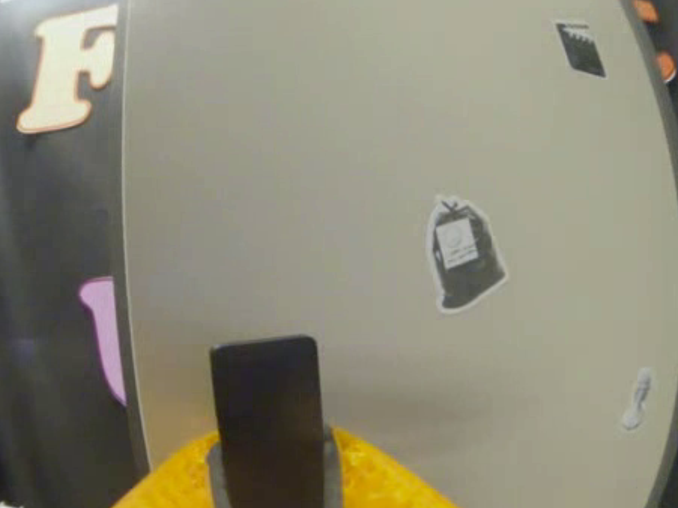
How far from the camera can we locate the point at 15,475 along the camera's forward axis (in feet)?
2.119

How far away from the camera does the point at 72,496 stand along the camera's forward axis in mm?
648

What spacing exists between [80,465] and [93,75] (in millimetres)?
724

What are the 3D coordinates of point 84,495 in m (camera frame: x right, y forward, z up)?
(-0.407, 0.648, -0.471)

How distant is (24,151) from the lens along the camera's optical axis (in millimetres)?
673

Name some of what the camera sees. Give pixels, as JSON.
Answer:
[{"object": "cabinet door", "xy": [367, 167]}]

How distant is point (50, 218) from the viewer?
665 mm

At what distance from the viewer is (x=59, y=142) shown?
0.667m

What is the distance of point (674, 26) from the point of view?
74.9cm

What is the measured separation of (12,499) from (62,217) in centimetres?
60.7

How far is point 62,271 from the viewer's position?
0.661 meters

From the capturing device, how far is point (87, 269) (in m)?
0.658

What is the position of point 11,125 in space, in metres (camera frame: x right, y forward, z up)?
(-0.553, 0.677, 0.248)
